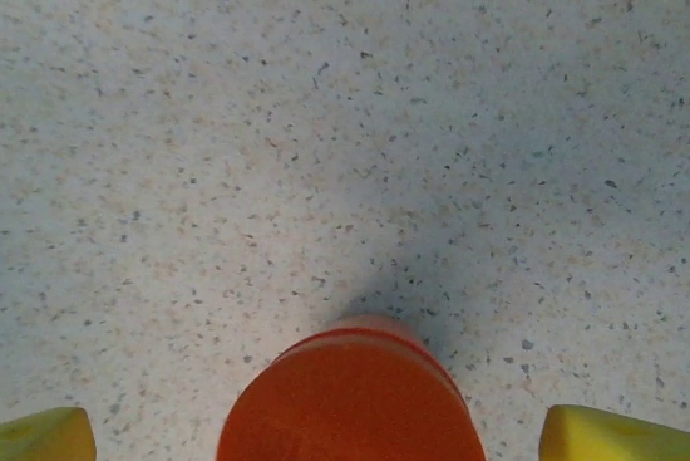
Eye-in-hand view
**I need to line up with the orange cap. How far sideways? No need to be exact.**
Right: 6 millimetres

